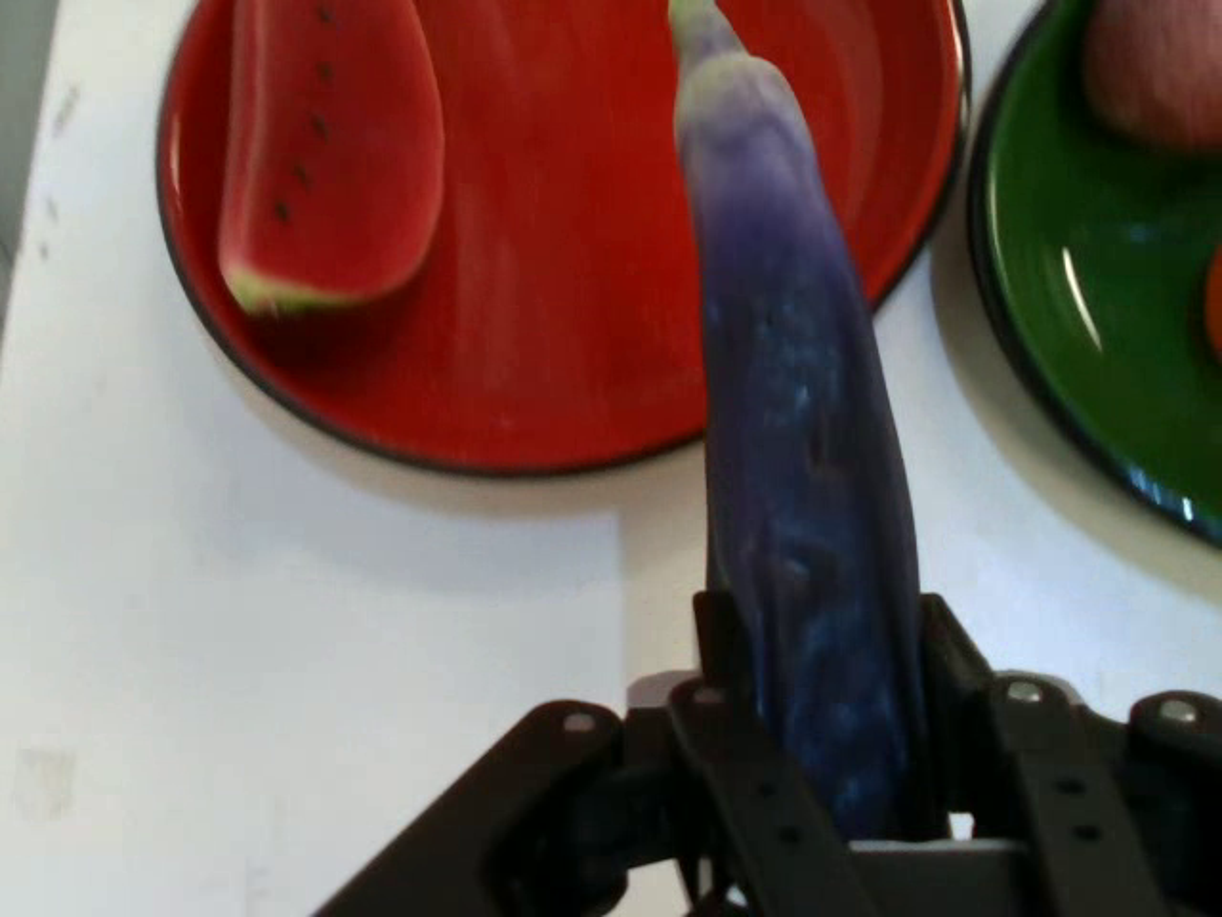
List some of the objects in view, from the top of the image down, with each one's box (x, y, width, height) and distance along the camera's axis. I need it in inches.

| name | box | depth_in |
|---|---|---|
| red plate | [157, 0, 809, 474] | 14.1 |
| watermelon slice | [220, 0, 225, 315] | 12.7 |
| green plate | [968, 0, 254, 544] | 13.3 |

